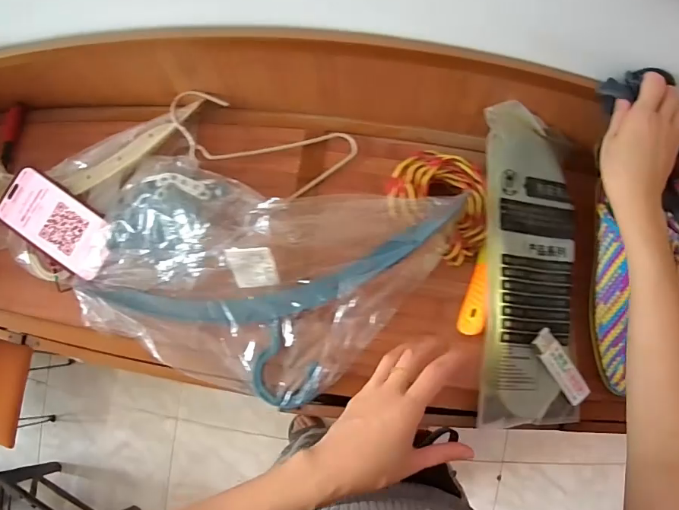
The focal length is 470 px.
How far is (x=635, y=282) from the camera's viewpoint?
0.316 meters

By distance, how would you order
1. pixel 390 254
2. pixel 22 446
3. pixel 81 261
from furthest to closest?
1. pixel 22 446
2. pixel 81 261
3. pixel 390 254

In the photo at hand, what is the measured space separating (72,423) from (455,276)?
1474 mm

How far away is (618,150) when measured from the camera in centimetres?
31.9

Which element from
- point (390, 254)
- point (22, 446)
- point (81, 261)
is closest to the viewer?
point (390, 254)

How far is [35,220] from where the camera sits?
1.407 ft

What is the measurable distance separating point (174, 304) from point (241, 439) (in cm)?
119.8

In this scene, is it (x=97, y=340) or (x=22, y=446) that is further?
(x=22, y=446)

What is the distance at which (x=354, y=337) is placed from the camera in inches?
16.46

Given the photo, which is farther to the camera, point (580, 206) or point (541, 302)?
point (580, 206)

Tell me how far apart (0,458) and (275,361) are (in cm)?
171.2

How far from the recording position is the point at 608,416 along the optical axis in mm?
409

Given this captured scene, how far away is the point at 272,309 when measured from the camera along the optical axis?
1.357 feet

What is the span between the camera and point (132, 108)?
0.533 m

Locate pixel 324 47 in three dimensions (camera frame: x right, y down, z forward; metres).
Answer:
(-0.011, -0.182, 0.383)

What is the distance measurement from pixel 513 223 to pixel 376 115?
18.0cm

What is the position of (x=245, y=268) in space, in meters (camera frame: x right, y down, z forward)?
(-0.083, 0.011, 0.408)

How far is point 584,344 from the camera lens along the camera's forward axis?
444mm

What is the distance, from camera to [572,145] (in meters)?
0.472

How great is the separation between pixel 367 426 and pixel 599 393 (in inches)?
10.89

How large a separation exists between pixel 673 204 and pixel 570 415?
25.4 centimetres

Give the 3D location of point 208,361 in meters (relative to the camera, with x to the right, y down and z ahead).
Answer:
(-0.122, 0.099, 0.419)
